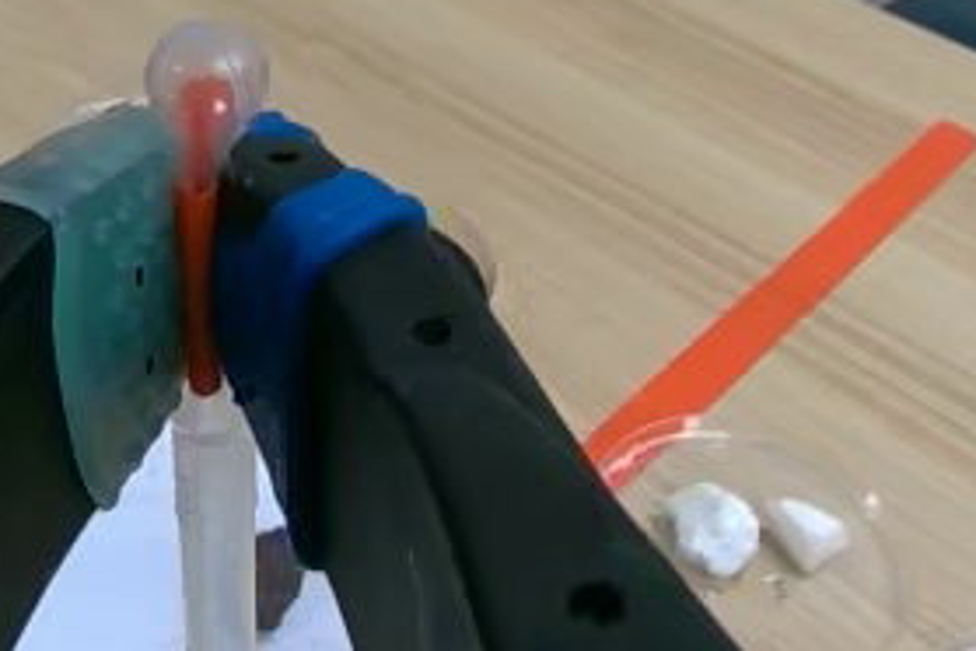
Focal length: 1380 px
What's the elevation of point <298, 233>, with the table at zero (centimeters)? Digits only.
26.2
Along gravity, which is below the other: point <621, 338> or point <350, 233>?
point <621, 338>
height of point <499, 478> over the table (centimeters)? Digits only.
27.0
